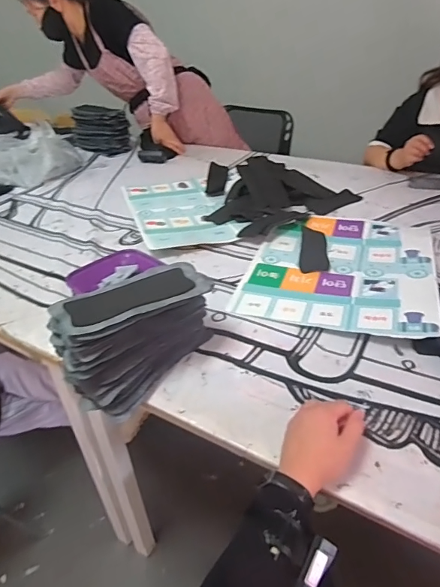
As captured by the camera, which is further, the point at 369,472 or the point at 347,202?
the point at 347,202

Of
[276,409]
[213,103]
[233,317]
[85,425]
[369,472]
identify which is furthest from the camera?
[213,103]

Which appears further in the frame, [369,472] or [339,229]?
[339,229]

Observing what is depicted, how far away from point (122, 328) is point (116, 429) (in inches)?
16.56

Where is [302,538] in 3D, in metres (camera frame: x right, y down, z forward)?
(0.093, 0.275, 0.470)

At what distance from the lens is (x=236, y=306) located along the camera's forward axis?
0.85 meters

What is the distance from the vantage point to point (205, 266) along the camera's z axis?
3.276ft

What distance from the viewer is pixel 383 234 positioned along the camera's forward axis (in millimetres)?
1062

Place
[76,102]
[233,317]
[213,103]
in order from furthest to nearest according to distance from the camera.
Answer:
1. [76,102]
2. [213,103]
3. [233,317]

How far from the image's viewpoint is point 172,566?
124.2cm

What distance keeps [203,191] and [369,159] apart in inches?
26.22

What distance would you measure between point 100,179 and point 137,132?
52.5cm

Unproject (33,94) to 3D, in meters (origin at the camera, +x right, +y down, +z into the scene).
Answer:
(-0.939, -1.000, 2.107)

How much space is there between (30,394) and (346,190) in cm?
112.9

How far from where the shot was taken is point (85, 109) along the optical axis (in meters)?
1.77

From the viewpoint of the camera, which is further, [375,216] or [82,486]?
[82,486]

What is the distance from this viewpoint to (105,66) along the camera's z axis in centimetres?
168.6

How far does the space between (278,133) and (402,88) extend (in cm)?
77.2

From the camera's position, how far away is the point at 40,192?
4.936 ft

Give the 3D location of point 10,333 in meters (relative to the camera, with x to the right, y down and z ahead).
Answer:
(-0.411, 0.079, 0.823)

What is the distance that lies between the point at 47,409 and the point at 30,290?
0.47m

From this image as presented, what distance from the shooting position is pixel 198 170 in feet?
4.96

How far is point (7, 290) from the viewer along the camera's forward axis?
95.4cm
